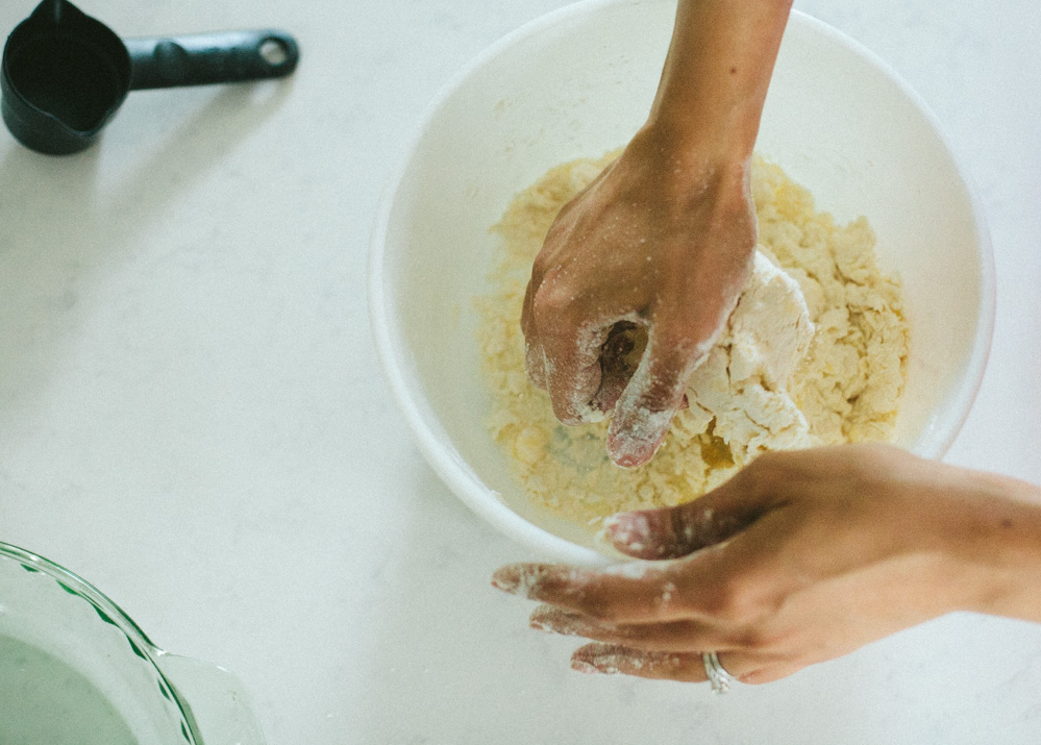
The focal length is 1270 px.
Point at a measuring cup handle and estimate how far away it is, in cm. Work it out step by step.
Position in the image: (211, 58)
Edge pixels: (131, 65), (298, 52)
Size in the image = √((298 - 131)² + (65 - 52)²) = 168 px
Real size ≈ 7.8 cm
Depth = focal length × real size / size in the image = 1270 × 7.8 / 168 = 59.0 cm
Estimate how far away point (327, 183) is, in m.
0.603
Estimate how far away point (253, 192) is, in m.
0.602
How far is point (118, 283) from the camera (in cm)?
58.8
